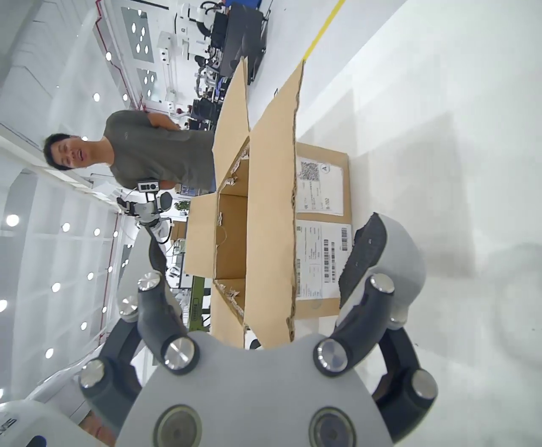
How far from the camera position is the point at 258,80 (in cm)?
314.0

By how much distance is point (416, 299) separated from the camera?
0.196m

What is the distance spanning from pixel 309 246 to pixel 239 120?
0.204 meters

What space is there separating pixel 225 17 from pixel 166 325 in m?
3.834

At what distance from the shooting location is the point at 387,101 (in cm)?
24.4

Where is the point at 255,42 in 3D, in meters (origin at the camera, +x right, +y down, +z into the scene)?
(-0.107, -2.399, 2.678)

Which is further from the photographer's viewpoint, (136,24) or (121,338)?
(136,24)

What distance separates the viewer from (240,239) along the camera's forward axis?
53.4cm

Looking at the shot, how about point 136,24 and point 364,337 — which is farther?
point 136,24

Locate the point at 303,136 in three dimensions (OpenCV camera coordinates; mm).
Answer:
(89, -176, 443)

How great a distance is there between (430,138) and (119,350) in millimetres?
284

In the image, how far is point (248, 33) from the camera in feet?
8.606

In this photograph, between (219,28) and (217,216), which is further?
(219,28)

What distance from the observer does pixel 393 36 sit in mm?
231

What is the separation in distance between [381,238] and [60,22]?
604.4 cm

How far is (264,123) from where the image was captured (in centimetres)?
21.4

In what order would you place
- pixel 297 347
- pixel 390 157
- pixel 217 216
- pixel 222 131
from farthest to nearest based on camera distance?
pixel 217 216 → pixel 222 131 → pixel 390 157 → pixel 297 347

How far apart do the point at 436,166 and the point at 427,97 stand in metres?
0.075

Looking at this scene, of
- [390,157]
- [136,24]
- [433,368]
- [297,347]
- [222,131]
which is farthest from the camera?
[136,24]

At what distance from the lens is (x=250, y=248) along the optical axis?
0.225 meters

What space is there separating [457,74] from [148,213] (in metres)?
0.710

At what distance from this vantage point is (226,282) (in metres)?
0.465

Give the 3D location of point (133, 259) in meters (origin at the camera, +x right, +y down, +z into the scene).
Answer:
(-0.062, 0.021, 0.094)
